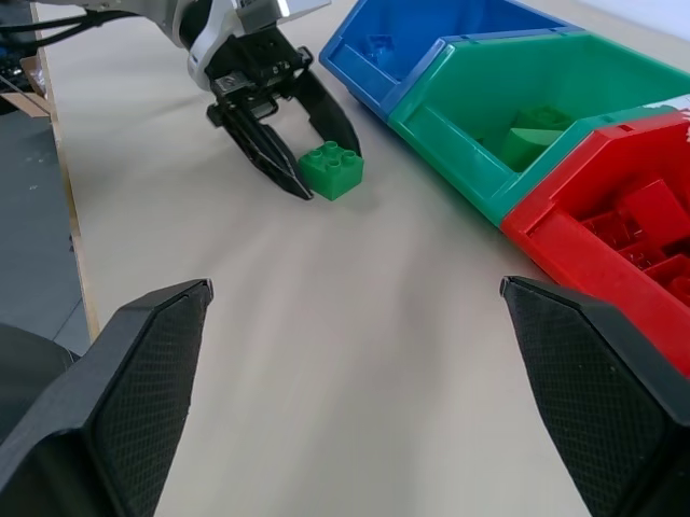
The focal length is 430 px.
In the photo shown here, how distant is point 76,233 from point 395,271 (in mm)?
177

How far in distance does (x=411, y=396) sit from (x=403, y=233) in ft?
0.345

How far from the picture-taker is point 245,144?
0.922 ft

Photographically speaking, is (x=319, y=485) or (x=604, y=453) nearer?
(x=604, y=453)

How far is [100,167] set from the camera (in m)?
0.277

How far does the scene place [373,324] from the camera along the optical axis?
20.7 centimetres

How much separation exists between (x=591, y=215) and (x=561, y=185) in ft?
0.124

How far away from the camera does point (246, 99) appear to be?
274 millimetres

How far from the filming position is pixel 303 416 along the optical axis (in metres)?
0.172

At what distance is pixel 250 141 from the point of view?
270 mm

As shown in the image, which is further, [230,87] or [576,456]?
[230,87]

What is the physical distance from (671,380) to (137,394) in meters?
0.079

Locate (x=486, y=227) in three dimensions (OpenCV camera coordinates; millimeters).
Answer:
(91, -18, 263)

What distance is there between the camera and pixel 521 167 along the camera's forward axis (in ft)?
0.842

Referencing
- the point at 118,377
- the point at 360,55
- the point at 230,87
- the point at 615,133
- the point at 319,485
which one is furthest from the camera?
the point at 360,55

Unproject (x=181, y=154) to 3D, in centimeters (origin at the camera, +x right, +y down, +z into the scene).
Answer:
(-10.9, -7.0, 29.4)

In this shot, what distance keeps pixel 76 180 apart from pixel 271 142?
4.90 inches

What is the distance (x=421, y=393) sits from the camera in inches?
7.22

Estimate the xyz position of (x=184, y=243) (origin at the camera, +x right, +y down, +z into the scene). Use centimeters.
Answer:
(-8.6, -0.7, 23.6)

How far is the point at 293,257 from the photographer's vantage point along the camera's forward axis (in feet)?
0.772

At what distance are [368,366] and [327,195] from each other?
0.122 metres

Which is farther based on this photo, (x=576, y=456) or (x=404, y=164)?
(x=404, y=164)

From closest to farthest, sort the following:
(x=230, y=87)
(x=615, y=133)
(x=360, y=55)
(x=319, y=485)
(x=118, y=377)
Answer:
(x=118, y=377)
(x=319, y=485)
(x=615, y=133)
(x=230, y=87)
(x=360, y=55)
